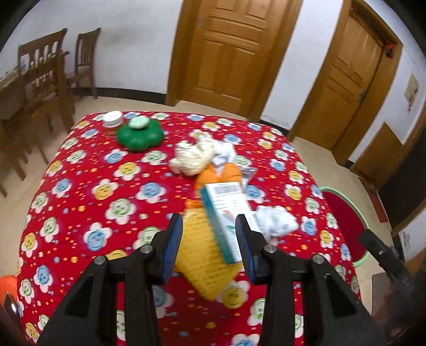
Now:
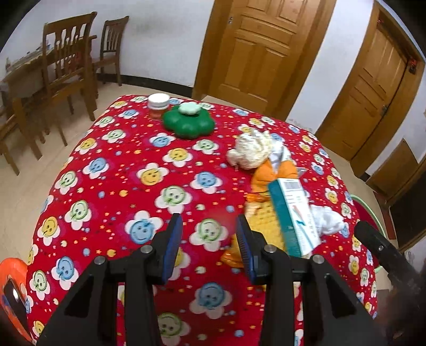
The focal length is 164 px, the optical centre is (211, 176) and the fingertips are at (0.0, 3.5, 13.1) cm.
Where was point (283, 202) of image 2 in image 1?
[212, 208]
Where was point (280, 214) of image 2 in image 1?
[211, 220]
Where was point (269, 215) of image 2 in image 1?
[201, 221]
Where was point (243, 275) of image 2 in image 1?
[183, 278]
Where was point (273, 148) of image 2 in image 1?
[216, 152]
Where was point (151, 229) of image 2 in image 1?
[102, 238]
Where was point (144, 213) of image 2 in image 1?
[97, 224]
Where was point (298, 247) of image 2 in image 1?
[229, 252]
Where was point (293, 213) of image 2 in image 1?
[223, 218]
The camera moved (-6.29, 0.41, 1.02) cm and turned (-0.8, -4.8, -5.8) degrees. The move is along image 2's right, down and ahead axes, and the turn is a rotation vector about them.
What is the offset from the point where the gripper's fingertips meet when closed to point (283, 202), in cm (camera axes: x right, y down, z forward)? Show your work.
Same point in image 1: (212, 208)
Lens distortion: too large to triangulate
Depth by eye: about 15.7 cm
Right of the camera: about 7.5 cm
Down from the camera: about 2.7 cm
From the fingertips = (right, down, depth) - fingertips = (7.5, 2.7, 15.7) - (0.0, 3.5, 13.1) = (7.5, -0.8, 2.6) cm
Would closing now pinch that exact spot? no
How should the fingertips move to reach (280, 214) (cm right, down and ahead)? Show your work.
Same point in image 1: (211, 220)
Lens distortion: too large to triangulate
Depth by eye: about 15.8 cm
Right of the camera: about 7.3 cm
Down from the camera: about 4.0 cm
From the fingertips = (right, down, depth) - fingertips = (7.3, 4.0, 15.8) - (0.0, 3.5, 13.1) = (7.3, 0.5, 2.7) cm
Would closing now pinch that exact spot? no
